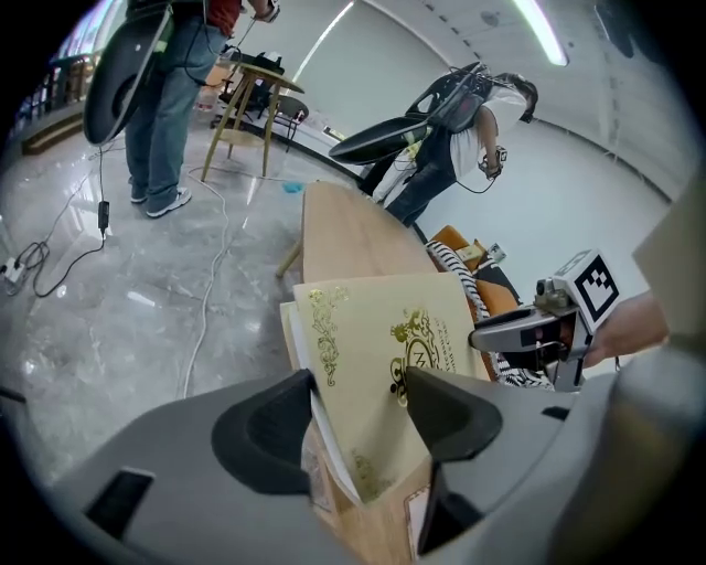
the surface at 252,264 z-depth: 68.9 centimetres
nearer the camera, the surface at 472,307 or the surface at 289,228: The surface at 289,228
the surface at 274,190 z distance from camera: 111.0 centimetres
